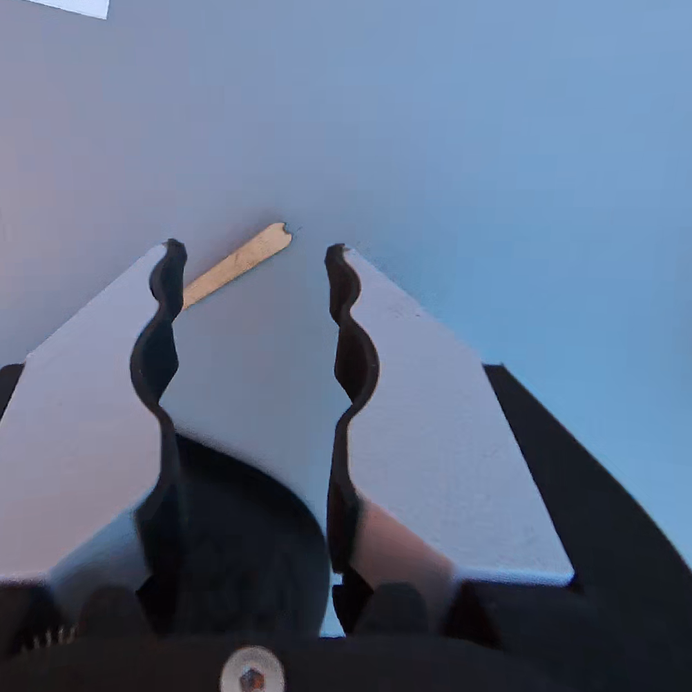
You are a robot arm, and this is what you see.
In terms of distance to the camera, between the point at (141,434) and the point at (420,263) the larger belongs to the point at (420,263).
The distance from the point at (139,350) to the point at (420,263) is 11.3 centimeters.
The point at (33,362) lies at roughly 8.8 centimeters from the camera.
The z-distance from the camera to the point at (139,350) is 9.2 centimeters.
